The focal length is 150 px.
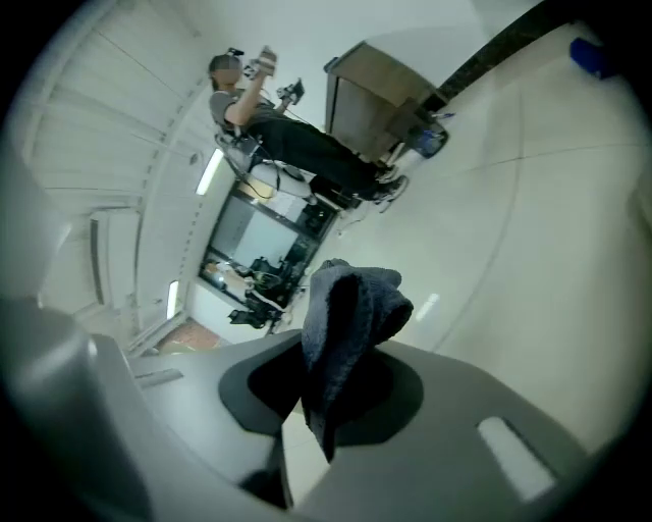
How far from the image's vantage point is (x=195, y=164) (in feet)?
6.799

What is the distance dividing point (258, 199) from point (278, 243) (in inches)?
44.32

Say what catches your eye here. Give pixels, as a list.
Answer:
- cloth [346, 321]

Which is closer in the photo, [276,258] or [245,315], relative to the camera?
[245,315]

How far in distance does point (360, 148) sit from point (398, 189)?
2.620ft

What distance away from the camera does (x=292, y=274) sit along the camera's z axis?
12.117ft

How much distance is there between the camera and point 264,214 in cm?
334.2

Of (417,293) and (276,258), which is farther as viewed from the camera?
(276,258)

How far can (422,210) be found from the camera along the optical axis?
0.498m

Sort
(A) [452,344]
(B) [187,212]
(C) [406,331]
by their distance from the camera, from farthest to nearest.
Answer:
(B) [187,212] > (C) [406,331] > (A) [452,344]

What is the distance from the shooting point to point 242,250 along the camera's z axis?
11.562ft

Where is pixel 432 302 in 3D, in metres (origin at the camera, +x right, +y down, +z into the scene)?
(0.232, 0.102, 0.293)

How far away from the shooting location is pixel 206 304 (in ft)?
11.299

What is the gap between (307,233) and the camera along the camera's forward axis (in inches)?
136.68

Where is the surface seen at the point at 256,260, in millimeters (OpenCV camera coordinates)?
(-1432, 91, 2945)

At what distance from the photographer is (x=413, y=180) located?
2.235 ft

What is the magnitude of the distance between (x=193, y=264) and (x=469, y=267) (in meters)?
4.947

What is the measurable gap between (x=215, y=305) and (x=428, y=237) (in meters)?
4.658
